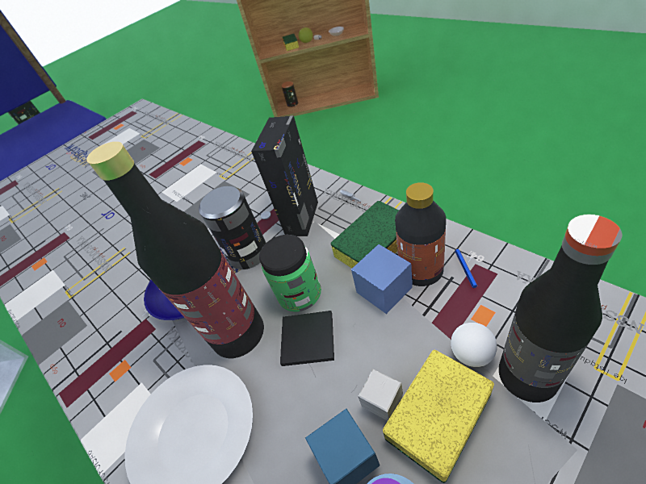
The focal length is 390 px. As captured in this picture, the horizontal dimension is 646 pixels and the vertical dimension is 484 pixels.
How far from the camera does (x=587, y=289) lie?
0.276 meters

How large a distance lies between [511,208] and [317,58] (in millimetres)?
1297

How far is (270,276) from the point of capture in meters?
0.483

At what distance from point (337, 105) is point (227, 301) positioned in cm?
184.7

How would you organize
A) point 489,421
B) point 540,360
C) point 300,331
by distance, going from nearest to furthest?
1. point 540,360
2. point 489,421
3. point 300,331

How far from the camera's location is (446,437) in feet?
1.214

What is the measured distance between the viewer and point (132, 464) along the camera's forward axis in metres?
0.429

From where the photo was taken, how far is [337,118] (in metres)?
2.007

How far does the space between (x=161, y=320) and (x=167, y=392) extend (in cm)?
12.6

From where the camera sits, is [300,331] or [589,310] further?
[300,331]

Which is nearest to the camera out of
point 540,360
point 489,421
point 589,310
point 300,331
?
point 589,310

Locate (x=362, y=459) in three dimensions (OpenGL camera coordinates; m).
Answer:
(0.037, -0.200, -0.354)

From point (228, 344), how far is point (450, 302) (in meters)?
0.287

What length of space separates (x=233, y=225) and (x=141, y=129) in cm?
65.5

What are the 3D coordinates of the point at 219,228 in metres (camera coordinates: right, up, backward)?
(-0.144, 0.018, -0.535)

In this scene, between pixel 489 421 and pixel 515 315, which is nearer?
pixel 515 315

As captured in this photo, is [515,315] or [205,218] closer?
[515,315]

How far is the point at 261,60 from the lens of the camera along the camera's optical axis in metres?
1.891

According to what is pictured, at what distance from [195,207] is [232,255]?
215 millimetres

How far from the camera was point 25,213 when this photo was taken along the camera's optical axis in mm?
852

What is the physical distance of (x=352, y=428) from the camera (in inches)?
14.71

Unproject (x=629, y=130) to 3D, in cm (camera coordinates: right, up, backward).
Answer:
(120.5, 44.0, -151.6)

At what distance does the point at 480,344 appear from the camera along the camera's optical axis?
0.407 meters
